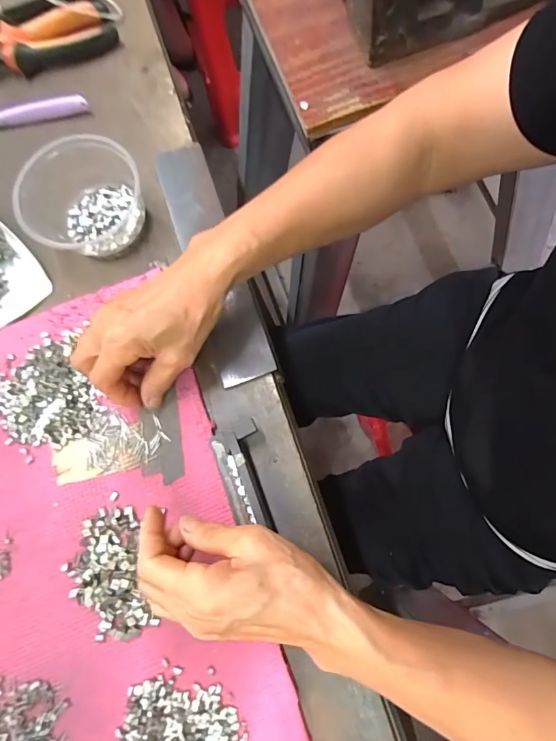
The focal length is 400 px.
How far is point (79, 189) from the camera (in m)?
0.342
